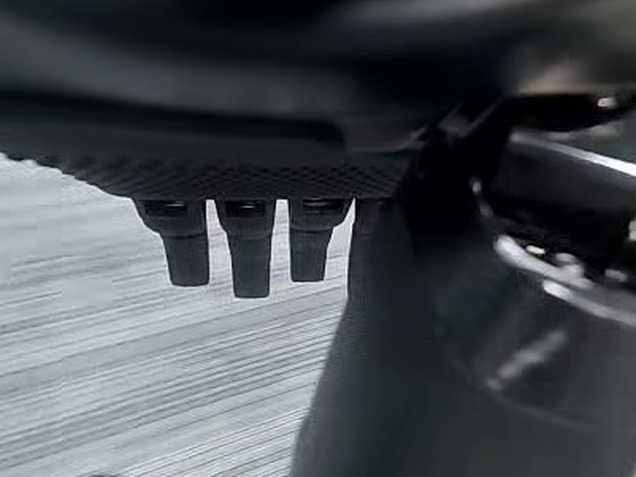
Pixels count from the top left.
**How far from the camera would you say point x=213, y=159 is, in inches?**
2.8

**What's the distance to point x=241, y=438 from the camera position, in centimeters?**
53.9

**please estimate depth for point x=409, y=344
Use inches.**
2.5

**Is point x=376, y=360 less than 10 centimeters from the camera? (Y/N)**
Y

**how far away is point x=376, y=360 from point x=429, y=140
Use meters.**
0.032

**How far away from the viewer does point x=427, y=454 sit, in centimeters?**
6.4

